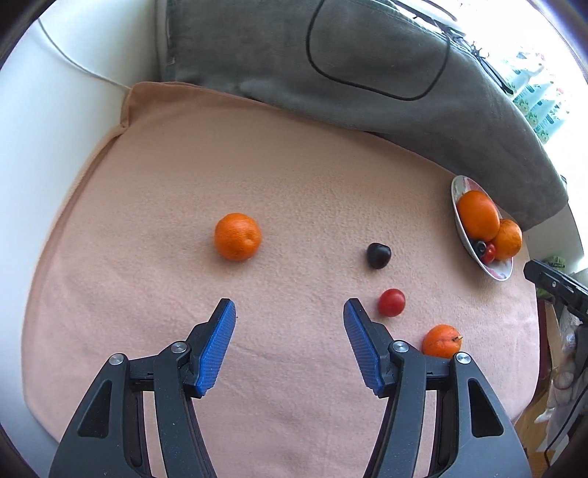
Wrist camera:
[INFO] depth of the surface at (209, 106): 24.1 cm
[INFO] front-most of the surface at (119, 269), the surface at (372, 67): The surface at (119, 269)
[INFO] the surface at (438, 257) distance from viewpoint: 23.1 cm
